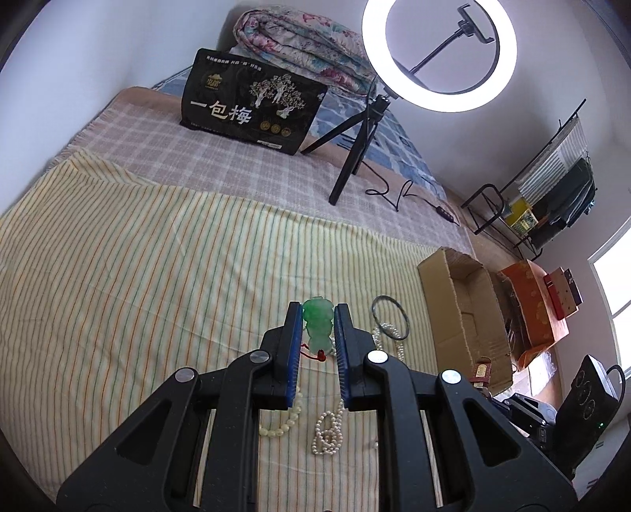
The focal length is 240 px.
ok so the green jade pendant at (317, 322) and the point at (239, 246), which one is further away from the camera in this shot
The point at (239, 246) sits farther back.
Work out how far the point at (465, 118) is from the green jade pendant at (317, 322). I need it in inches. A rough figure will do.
It comes to 80in.
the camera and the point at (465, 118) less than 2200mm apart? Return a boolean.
True
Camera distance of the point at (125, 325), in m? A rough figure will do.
Roughly 0.16m.
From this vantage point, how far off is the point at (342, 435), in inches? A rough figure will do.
That's 8in.
